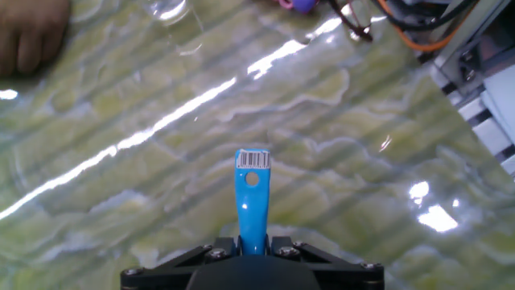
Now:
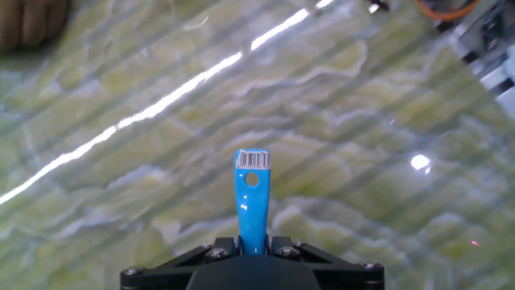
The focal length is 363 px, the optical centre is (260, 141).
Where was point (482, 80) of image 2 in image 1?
[460, 111]
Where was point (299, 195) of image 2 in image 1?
[278, 224]
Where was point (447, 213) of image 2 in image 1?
[422, 246]
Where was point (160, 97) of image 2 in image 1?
[148, 120]
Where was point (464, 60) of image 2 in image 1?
[443, 90]
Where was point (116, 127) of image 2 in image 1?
[103, 150]
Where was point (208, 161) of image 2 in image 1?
[191, 185]
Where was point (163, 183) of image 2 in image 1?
[145, 208]
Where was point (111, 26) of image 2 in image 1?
[103, 53]
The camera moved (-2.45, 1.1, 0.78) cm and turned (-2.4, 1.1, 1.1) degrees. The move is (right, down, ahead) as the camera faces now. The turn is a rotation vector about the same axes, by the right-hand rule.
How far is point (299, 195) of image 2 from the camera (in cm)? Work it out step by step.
Same point in image 1: (278, 224)
Lens distortion: small
Without the rotation = (278, 224) rotated by (2.4, -1.1, -1.1) degrees = (272, 208)
Disparity in x = 272 − 299 = -27 px
Pixels from centre = 272 − 260 = 12 px
Depth = (focal length × move right − pixels from centre × move ahead) ÷ disparity = (363 × (-2.45) − 12 × 0.78) ÷ (-27) = (-889.35 − 9.36) ÷ (-27) = -898.71 ÷ (-27) = 33.3 cm
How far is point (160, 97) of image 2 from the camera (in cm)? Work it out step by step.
Same point in image 1: (148, 120)
Lens distortion: small
Without the rotation = (148, 120) rotated by (2.4, -1.1, -1.1) degrees = (139, 107)
Disparity in x = 139 − 160 = -21 px
Pixels from centre = 139 − 260 = -121 px
Depth = (focal length × move right − pixels from centre × move ahead) ÷ disparity = (363 × (-2.45) − (-121) × 0.78) ÷ (-21) = (-889.35 − (-94.38)) ÷ (-21) = -794.97 ÷ (-21) = 37.9 cm
